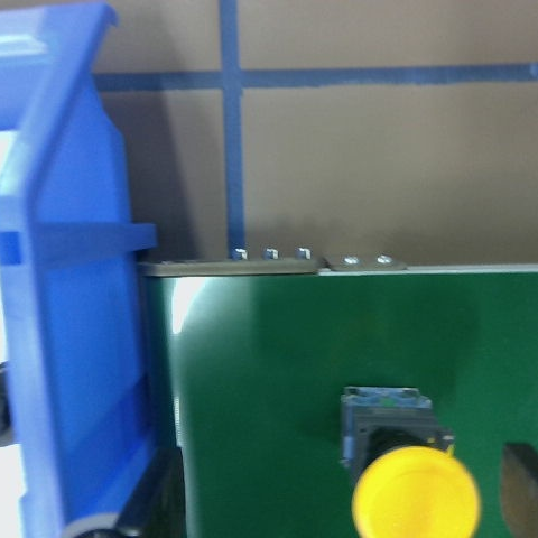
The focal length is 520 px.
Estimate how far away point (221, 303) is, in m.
0.229
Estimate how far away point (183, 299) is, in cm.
22.8
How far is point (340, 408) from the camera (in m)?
0.234
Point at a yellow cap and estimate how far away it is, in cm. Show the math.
Position in the image: (415, 492)
Edges: (354, 492), (476, 492)
Span in pixels = 476 - 354 = 122 px
Physical span ≈ 4.0 cm
Depth = focal length × physical span / span in pixels = 520 × 4.0 / 122 = 17.0 cm
